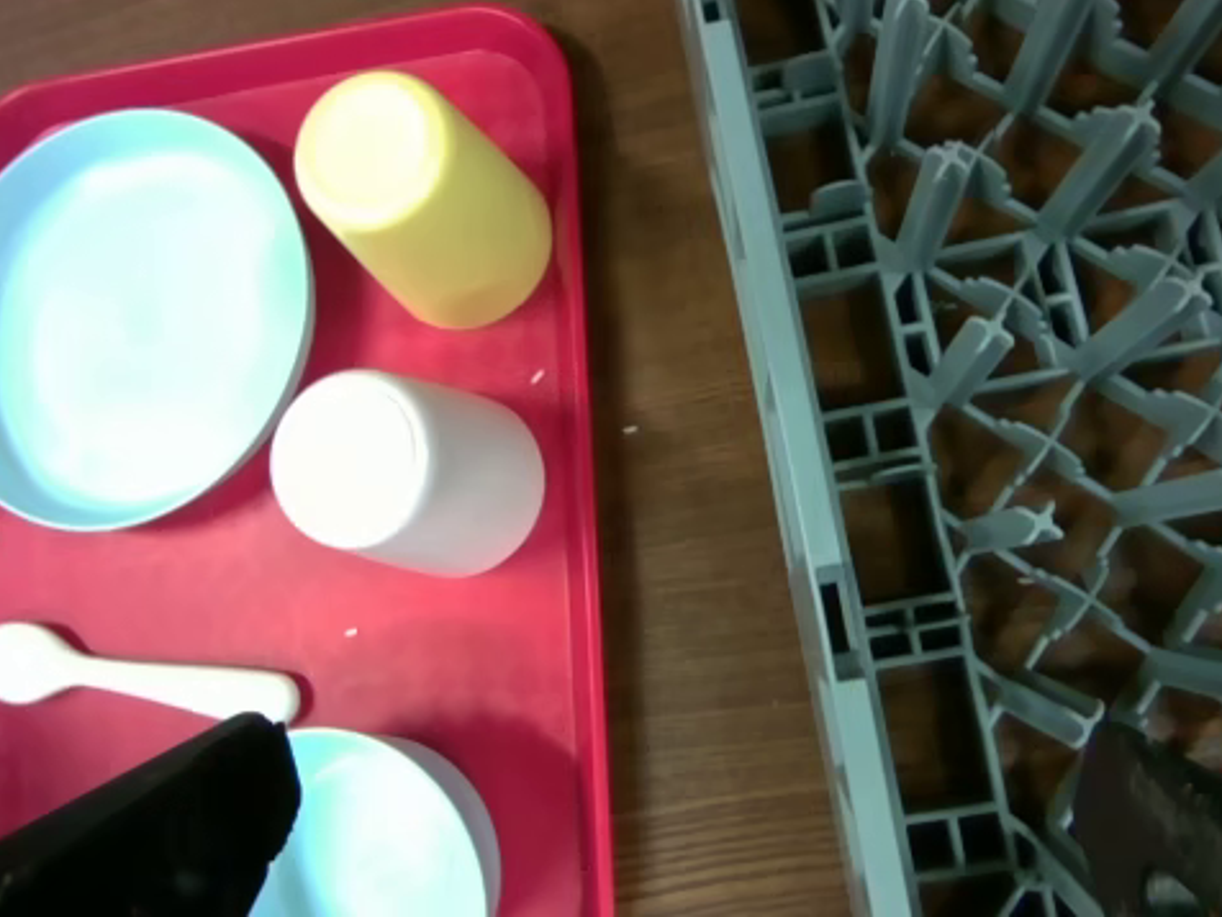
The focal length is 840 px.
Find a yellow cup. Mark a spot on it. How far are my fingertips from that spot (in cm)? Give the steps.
Where the fingertips would meet: at (676, 758), depth ≈ 9.5 cm
Yellow cup: at (414, 188), depth ≈ 26.5 cm
Forward = object depth − fingertip depth = 26.5 − 9.5 = 17.0 cm
Right of the fingertips ≈ -8.4 cm
Down from the fingertips ≈ -11.9 cm
Straight-line distance = √(forward² + right² + down²) = √(17.0² + (-8.4)² + (-11.9)²) = 22.4 cm
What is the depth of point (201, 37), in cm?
39.1
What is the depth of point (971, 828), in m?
0.279
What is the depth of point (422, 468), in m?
0.251
